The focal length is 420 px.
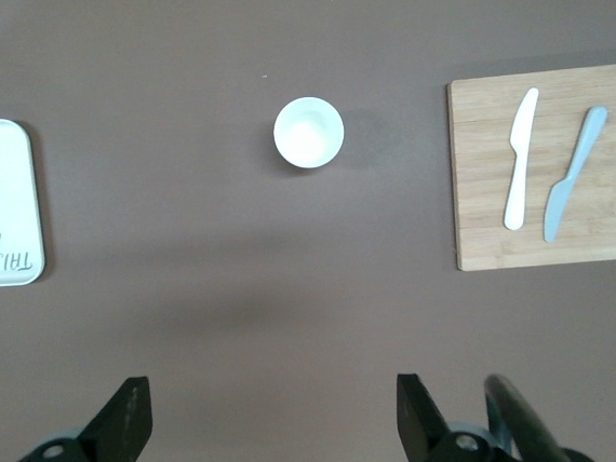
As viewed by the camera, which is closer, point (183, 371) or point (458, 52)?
point (458, 52)

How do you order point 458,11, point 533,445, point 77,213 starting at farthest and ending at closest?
point 77,213
point 458,11
point 533,445

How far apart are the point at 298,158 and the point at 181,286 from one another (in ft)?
0.763

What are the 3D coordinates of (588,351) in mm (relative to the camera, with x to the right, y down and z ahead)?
(369, 159, 552)

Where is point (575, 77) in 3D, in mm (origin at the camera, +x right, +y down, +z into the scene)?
(326, -188, 510)

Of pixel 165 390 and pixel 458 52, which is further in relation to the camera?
pixel 165 390

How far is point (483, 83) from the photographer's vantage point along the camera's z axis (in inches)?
20.17

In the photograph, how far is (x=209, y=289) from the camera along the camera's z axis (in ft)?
1.829

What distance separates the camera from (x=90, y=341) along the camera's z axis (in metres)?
0.568

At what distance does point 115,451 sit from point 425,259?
0.476 meters

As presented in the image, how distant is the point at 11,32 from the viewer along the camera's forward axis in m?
0.532

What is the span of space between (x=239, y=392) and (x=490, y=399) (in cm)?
50.5

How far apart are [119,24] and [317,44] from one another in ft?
0.840

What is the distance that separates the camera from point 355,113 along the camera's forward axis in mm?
532

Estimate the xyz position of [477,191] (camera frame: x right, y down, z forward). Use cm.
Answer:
(21.1, -5.0, 52.6)

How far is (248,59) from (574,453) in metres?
0.527

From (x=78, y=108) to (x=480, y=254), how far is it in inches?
21.82

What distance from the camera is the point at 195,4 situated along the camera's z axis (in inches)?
20.62

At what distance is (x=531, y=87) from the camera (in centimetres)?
51.2

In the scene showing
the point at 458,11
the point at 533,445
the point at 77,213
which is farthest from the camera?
the point at 77,213

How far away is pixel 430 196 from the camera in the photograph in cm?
53.9

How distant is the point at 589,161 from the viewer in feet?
1.702
